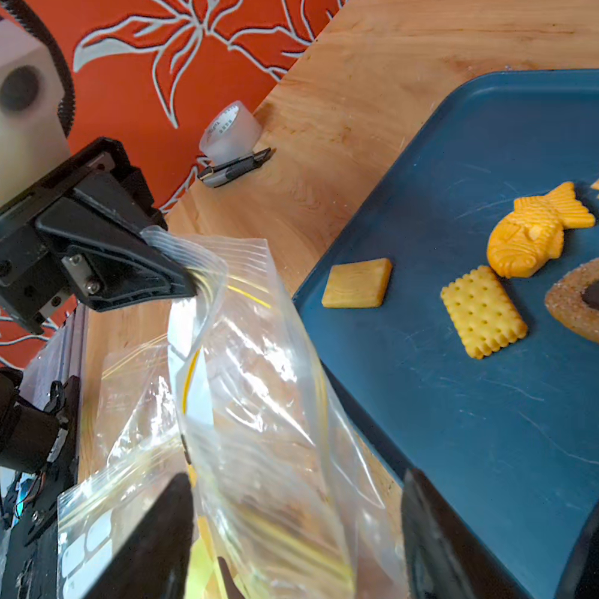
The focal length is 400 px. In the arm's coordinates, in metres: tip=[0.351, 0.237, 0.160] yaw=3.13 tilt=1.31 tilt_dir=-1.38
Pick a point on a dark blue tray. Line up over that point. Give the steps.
Dark blue tray: at (544, 118)
Spot straight below the gripper: (491, 585)
Offset right in the picture: about 0.119 m
Offset up in the picture: about 0.241 m
Picture right, in the arm's axes = (cos(yaw), sin(yaw)) = (cos(3.13), sin(3.13)) = (-1.000, 0.012)
Picture up, in the arm's axes = (-sin(yaw), cos(yaw)) = (-0.012, -1.000)
Move = offset right * picture right + offset up * picture up = 0.119 * (-1.000, 0.012) + 0.241 * (-0.012, -1.000) = (-0.122, -0.240) m
New position = tip + move = (0.351, 0.237) + (-0.122, -0.240) = (0.229, -0.003) m
Distance to move = sqrt((-0.122)^2 + (-0.240)^2) = 0.269 m
Already lined up (within 0.02 m)? 0.269 >= 0.02, so no
